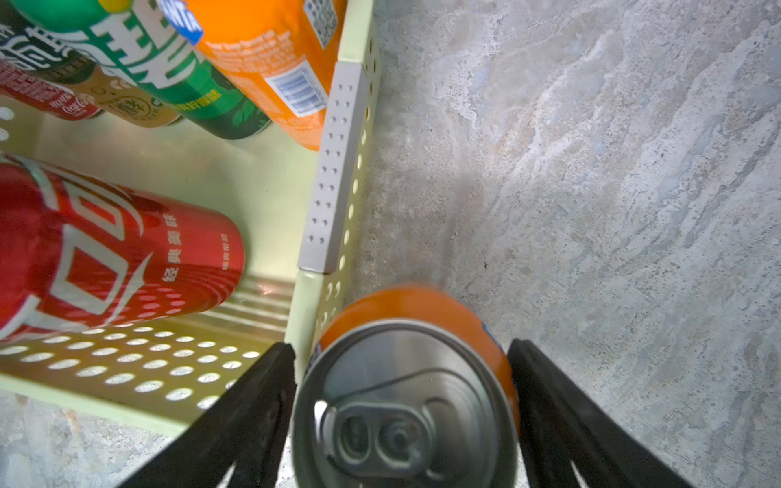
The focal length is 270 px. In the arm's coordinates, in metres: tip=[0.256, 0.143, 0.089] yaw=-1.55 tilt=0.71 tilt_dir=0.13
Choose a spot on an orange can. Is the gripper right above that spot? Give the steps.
Orange can: at (405, 405)
Spot straight below the gripper: (397, 397)
Gap right in the picture ~ 0.004 m
Gap up in the picture ~ 0.006 m (measured in the arm's xy plane; from this camera angle, the point appears below the landing spot)
Picture right, in the arm's axes = (cos(yaw), sin(yaw)) = (cos(-1.55), sin(-1.55)) = (0.021, -1.000)
Picture up, in the arm's axes = (-sin(yaw), cos(yaw)) = (1.000, 0.021)
Move = gap right * picture right + gap up * picture up = 0.004 * (0.021, -1.000) + 0.006 * (1.000, 0.021) = (0.006, -0.004) m
Target = tip + move = (0.256, 0.143) + (0.006, -0.004) = (0.262, 0.139) m
Distance to move = sqrt(0.006**2 + (-0.004)**2) = 0.007 m
Lined up (within 0.02 m)? 0.007 < 0.02, so yes
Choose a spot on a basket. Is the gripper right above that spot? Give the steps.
Basket: at (334, 169)
Spot straight below the gripper: (397, 397)
Gap right in the picture ~ -0.028 m
Gap up in the picture ~ 0.082 m
Picture right, in the arm's axes = (cos(yaw), sin(yaw)) = (cos(-1.55), sin(-1.55)) = (0.021, -1.000)
Picture up, in the arm's axes = (-sin(yaw), cos(yaw)) = (1.000, 0.021)
Move = gap right * picture right + gap up * picture up = -0.028 * (0.021, -1.000) + 0.082 * (1.000, 0.021) = (0.081, 0.030) m
Target = tip + move = (0.256, 0.143) + (0.081, 0.030) = (0.337, 0.173) m
Distance to move = sqrt(0.081**2 + 0.030**2) = 0.086 m
Lined up (within 0.02 m)? 0.086 >= 0.02, so no
